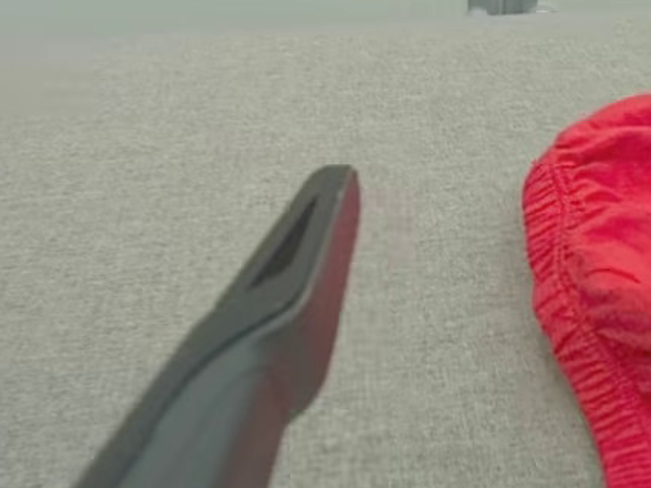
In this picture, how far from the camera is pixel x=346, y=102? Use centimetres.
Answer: about 35.5 centimetres
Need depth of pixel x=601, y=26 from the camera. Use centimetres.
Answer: about 40.2 centimetres
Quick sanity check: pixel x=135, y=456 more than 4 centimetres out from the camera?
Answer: yep
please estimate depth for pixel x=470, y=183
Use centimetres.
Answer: about 29.3 centimetres
